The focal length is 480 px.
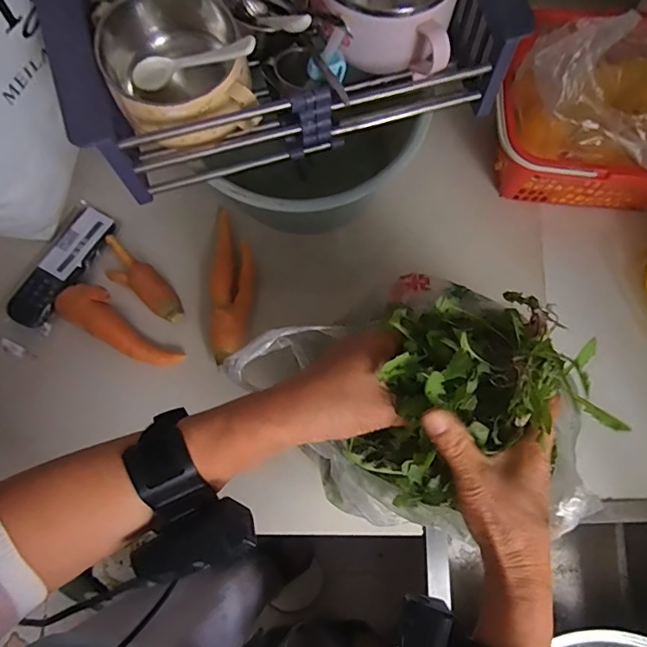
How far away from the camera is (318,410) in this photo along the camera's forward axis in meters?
0.301

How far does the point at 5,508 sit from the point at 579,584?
699 millimetres

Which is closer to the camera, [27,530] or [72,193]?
[27,530]

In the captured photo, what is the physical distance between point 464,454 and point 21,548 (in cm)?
26.2

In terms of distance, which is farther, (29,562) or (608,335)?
(608,335)

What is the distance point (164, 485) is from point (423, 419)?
16.2cm

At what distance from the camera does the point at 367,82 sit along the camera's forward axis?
1.630 ft

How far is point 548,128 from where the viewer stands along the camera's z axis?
0.511 meters

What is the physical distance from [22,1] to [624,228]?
0.635 m

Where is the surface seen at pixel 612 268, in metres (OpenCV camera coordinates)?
(0.348, -0.064, 0.575)

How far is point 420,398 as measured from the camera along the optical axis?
0.311 m

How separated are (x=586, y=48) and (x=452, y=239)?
0.245 meters

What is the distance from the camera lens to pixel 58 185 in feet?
1.884

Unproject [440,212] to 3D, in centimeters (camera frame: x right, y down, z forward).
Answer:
(14.9, -13.6, 62.0)

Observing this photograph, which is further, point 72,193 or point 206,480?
point 72,193

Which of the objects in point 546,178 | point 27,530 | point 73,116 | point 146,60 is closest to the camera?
point 27,530

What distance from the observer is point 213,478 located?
0.301 m

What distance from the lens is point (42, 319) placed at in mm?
554

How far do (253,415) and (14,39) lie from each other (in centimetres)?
39.9

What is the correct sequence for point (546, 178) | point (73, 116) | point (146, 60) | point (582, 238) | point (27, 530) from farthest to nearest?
1. point (582, 238)
2. point (546, 178)
3. point (146, 60)
4. point (73, 116)
5. point (27, 530)

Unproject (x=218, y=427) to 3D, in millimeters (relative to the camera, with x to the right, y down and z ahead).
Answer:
(-64, 65, 298)

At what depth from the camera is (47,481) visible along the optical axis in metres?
0.282

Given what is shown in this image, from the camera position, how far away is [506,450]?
306 mm
